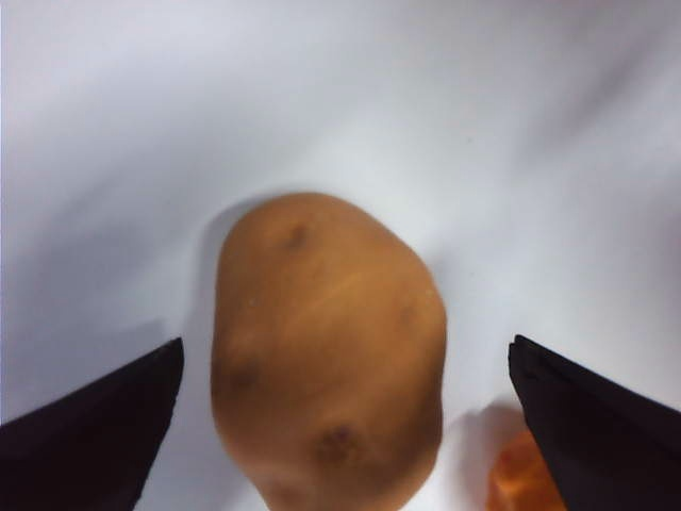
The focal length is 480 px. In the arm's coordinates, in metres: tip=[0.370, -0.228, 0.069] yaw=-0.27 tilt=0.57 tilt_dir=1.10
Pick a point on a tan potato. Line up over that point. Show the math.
Tan potato: at (325, 352)
Where the gripper would land: (348, 353)
Gap right in the picture ≈ -0.008 m
Gap up in the picture ≈ 0.001 m
Picture right, in the arm's axes = (cos(yaw), sin(yaw)) = (cos(-0.27), sin(-0.27)) = (0.964, -0.267)
Picture up, in the arm's axes = (-sin(yaw), cos(yaw)) = (0.267, 0.964)
Move = gap right × picture right + gap up × picture up = -0.008 × (0.964, -0.267) + 0.001 × (0.267, 0.964) = (-0.007, 0.003) m
New position = tip + move = (0.370, -0.228) + (-0.007, 0.003) = (0.363, -0.225) m
Distance to move = √((-0.007)² + 0.003²) = 0.008 m
Lined up already (within 0.02 m)? 0.008 < 0.02, so yes
